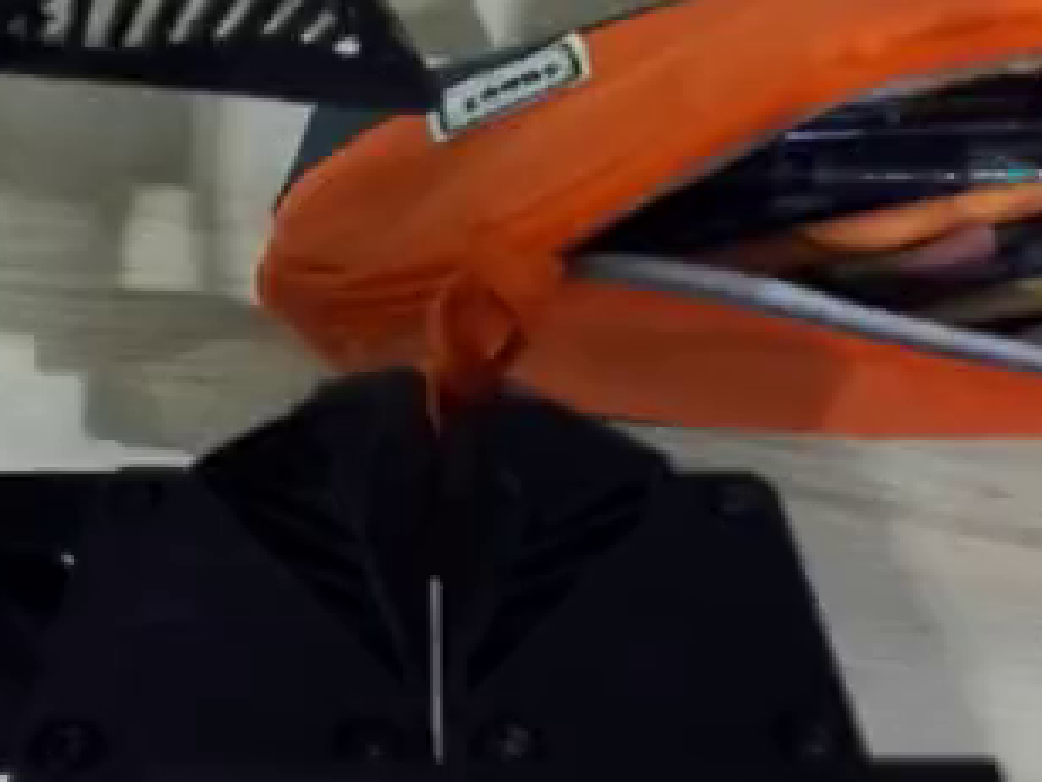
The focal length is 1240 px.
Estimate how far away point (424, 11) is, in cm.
30.6
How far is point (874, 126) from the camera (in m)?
0.260
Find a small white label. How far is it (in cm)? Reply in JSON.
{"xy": [485, 96], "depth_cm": 23.5}
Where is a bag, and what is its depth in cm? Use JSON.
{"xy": [448, 262], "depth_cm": 22.1}
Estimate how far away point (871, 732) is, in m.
0.347
